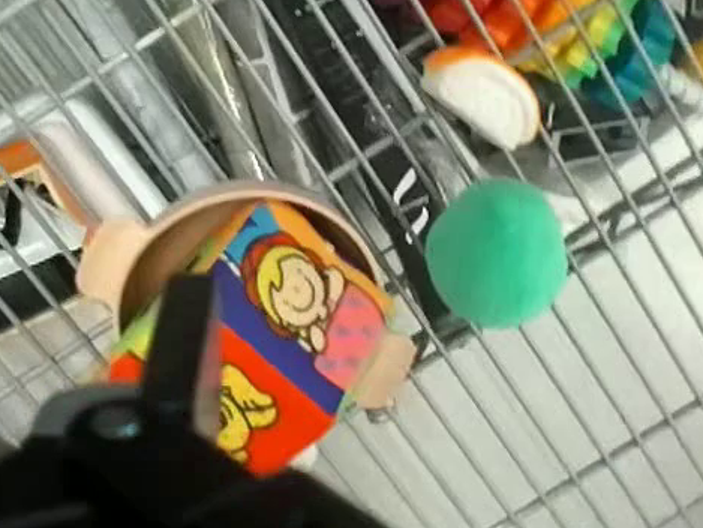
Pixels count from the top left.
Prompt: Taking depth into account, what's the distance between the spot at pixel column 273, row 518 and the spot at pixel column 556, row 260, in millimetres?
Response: Around 428 mm.

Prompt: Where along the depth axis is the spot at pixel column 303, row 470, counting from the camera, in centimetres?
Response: Around 9.4 cm.

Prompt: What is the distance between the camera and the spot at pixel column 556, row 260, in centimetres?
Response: Around 50.6 cm.

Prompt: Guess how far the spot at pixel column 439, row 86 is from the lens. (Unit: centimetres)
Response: Around 49.6 cm.

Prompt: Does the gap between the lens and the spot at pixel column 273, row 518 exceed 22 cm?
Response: No.

